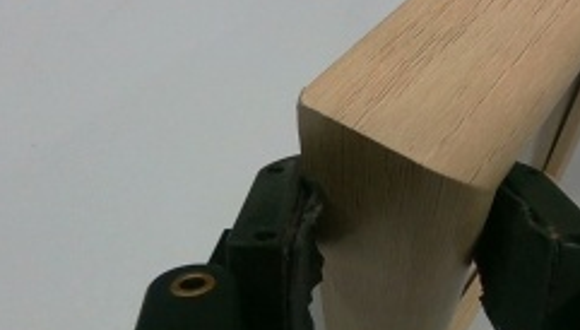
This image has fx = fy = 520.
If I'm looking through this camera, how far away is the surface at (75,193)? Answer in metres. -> 0.228 m
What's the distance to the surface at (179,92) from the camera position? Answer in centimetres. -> 26.1 cm
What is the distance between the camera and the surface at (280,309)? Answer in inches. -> 3.0 in
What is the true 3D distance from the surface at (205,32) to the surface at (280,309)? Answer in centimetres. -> 23.7 cm
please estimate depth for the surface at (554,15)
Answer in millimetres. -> 86 mm
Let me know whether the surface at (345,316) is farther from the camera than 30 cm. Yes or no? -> No
